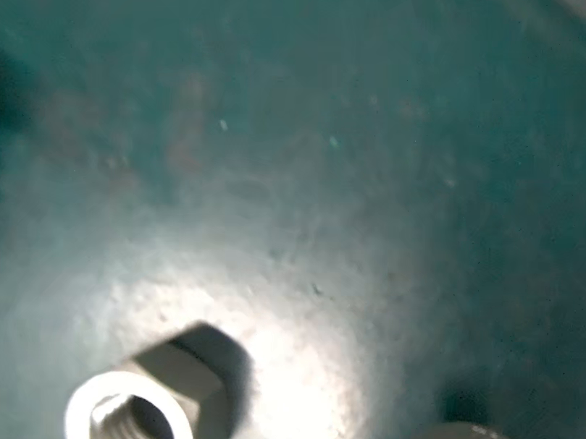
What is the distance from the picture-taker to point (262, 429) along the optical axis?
0.106 metres

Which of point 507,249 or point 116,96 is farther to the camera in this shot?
point 116,96

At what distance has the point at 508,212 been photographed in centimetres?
8.5

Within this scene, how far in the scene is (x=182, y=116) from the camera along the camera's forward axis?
0.105 m

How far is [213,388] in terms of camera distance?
104 mm

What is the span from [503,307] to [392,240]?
25 mm

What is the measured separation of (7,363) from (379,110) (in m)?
0.092

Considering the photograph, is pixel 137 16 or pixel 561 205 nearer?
pixel 561 205

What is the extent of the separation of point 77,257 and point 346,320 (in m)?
0.055

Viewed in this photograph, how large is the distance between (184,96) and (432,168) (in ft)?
0.157

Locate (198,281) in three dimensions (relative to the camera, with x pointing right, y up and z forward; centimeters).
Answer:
(-1.7, -1.2, 10.7)

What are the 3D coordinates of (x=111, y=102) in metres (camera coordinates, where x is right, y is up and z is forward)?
(-0.031, 0.020, 0.109)

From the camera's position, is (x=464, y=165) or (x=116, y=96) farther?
(x=116, y=96)

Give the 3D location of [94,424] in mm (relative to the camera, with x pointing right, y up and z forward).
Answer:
(-34, -36, 101)

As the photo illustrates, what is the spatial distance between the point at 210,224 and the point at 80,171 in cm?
2.6

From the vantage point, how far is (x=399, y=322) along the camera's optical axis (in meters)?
0.094

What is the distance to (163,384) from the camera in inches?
3.87

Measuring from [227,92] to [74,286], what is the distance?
49 mm

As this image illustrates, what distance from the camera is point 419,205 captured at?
0.299 ft

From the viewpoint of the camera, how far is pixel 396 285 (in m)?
0.094

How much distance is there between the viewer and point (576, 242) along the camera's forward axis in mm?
81
